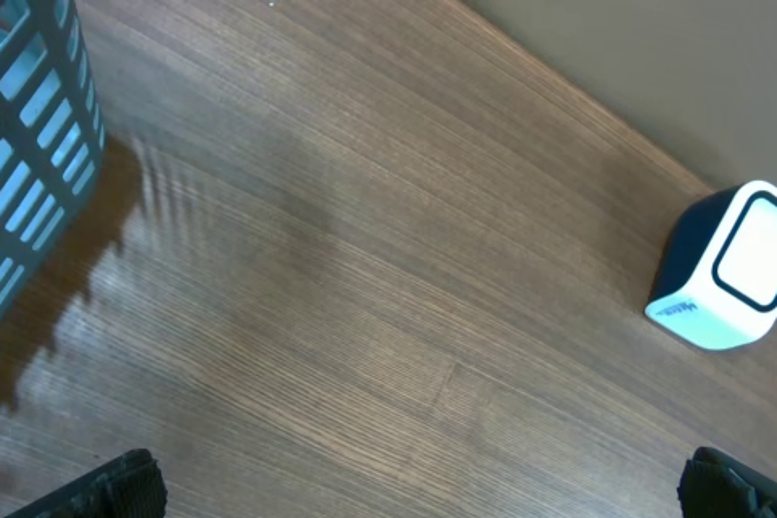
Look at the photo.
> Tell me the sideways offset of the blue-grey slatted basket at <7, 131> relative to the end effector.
6.4in left
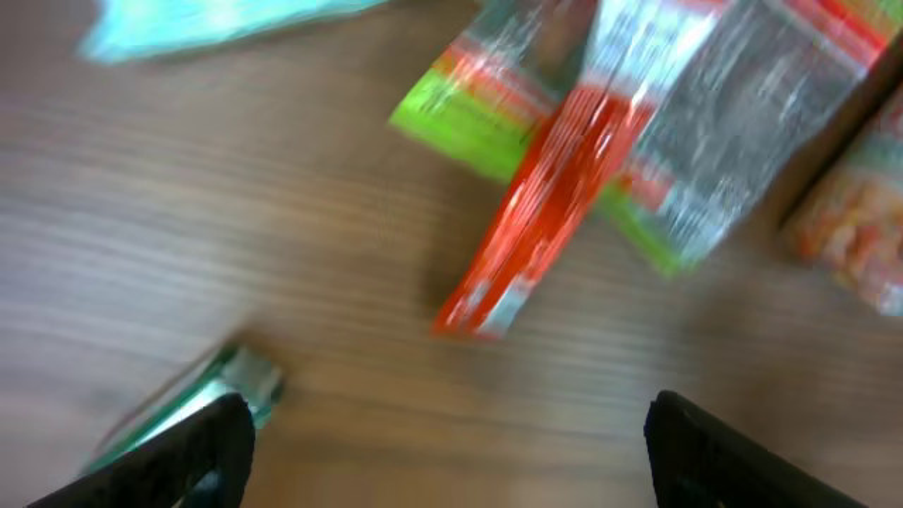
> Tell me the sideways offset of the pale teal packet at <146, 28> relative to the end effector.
3.8in left
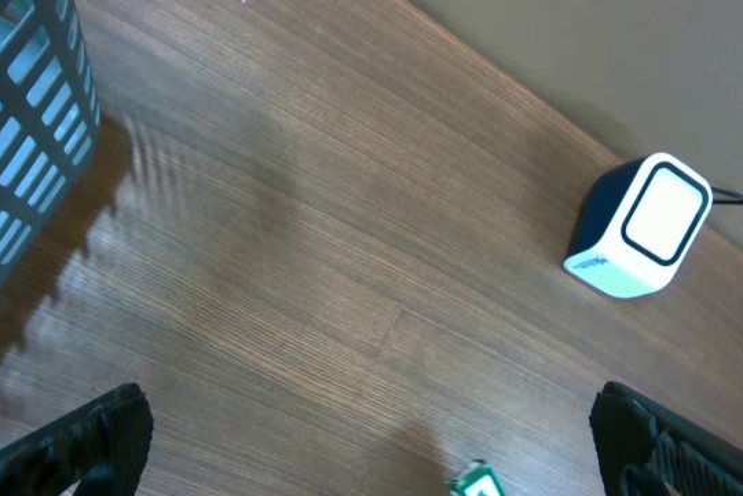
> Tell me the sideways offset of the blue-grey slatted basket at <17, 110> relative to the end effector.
6.5in left
